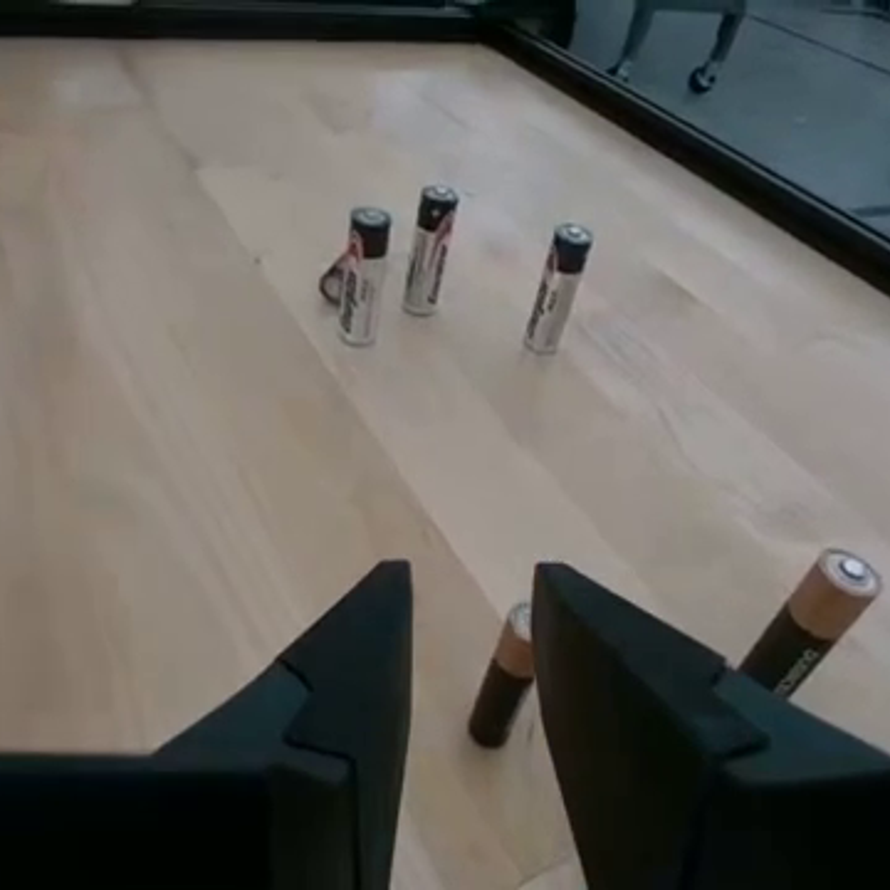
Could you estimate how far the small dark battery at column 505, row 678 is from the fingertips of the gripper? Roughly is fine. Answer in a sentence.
The fingertips are 64 millimetres from the small dark battery at column 505, row 678.
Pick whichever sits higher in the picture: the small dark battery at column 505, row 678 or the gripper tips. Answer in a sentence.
The gripper tips are higher in the picture.
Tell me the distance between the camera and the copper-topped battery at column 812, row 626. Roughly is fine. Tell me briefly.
Close to 179 millimetres.
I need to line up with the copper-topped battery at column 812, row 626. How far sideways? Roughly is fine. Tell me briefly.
That's 81 millimetres to the right.
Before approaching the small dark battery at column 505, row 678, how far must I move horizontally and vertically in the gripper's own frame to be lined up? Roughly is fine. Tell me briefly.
Move 11 millimetres to the right and 46 millimetres down.
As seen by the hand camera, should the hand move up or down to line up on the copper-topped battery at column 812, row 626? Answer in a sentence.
Go down to aim at the copper-topped battery at column 812, row 626.
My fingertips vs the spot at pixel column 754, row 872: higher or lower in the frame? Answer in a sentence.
The fingertips are higher in the frame.
